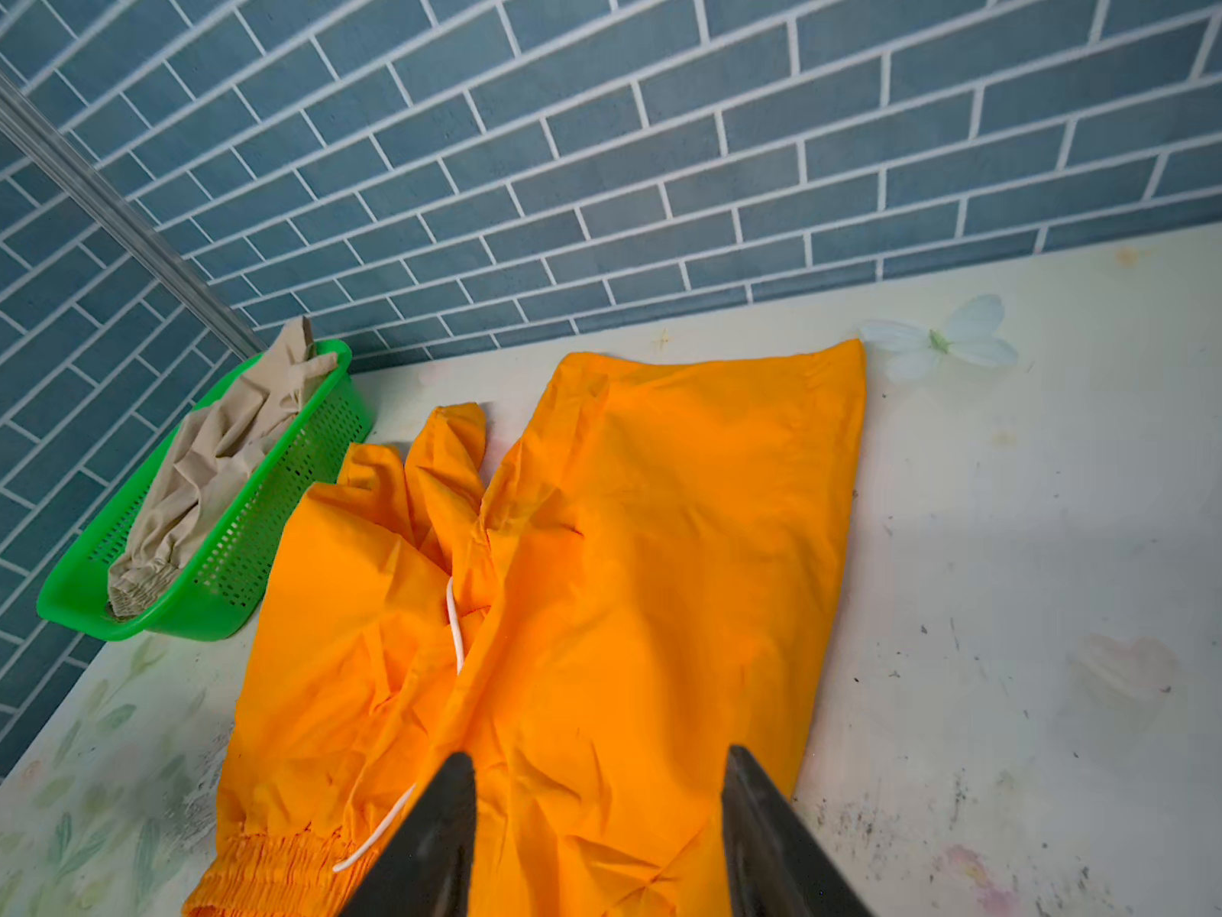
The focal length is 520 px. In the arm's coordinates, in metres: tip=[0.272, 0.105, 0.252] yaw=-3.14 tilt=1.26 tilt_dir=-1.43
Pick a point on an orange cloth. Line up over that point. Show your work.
Orange cloth: pixel (598, 556)
Spot straight below the gripper: (765, 916)
Gap right in the image ~ -0.066 m
Gap up in the image ~ 0.190 m
Image right, in the arm's axes = (cos(yaw), sin(yaw)) = (cos(-3.14), sin(-3.14)) = (-1.000, -0.002)
Image up, in the arm's axes = (-sin(yaw), cos(yaw)) = (0.002, -1.000)
Move = gap right * image right + gap up * image up = -0.066 * (-1.000, -0.002) + 0.190 * (0.002, -1.000) = (0.066, -0.190) m
Target = tip + move = (0.272, 0.105) + (0.066, -0.190) = (0.338, -0.085) m
Length of the move = sqrt(0.066**2 + (-0.190)**2) = 0.201 m
Lined up before the move (within 0.02 m)? 0.201 >= 0.02, so no
